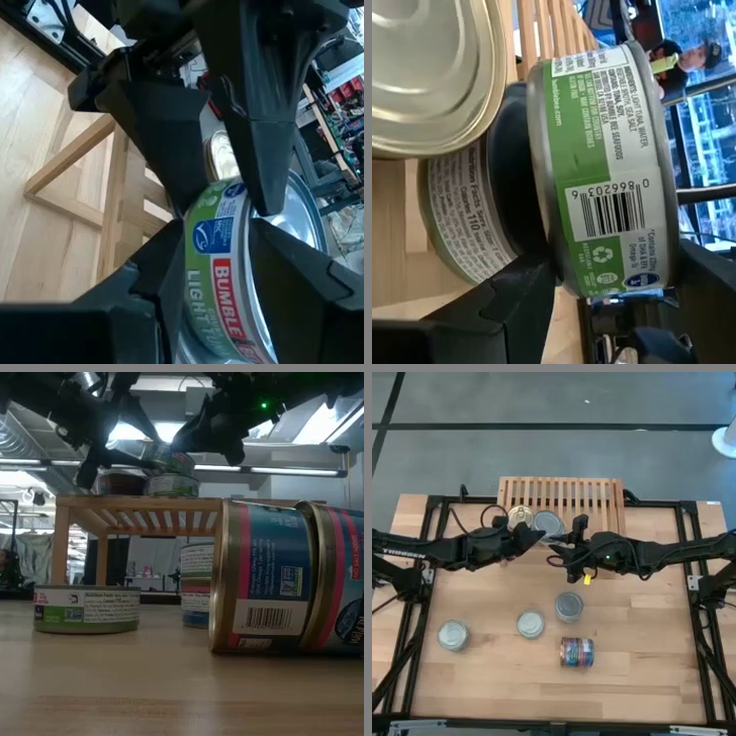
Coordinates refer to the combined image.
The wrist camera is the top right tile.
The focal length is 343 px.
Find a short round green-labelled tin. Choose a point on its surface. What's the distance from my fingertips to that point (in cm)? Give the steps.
Where the fingertips would meet: pixel (604, 253), depth ≈ 11.0 cm
Short round green-labelled tin: pixel (595, 173), depth ≈ 8.7 cm
Forward = object depth - fingertip depth = 8.7 - 11.0 = -2.3 cm
Right of the fingertips ≈ -0.4 cm
Down from the fingertips ≈ -2.4 cm
Distance = √(forward² + right² + down²) = √((-2.3)² + (-0.4)² + (-2.4)²) = 3.3 cm
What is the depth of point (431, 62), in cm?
8.3
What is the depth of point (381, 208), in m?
0.109
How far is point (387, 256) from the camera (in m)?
0.108
